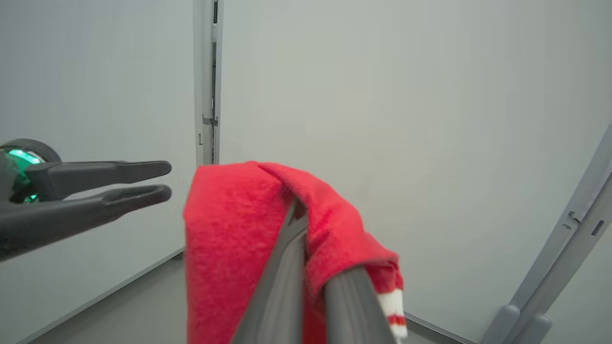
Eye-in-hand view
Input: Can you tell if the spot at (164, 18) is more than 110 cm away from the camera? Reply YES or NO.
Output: NO.
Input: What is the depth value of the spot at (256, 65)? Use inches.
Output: 27.0 in.
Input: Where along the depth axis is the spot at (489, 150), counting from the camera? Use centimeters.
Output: 50.5 cm.
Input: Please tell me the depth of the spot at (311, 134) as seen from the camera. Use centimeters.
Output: 68.6 cm.
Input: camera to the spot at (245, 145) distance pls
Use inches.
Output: 31.8 in.
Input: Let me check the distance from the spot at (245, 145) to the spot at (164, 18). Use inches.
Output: 15.5 in.
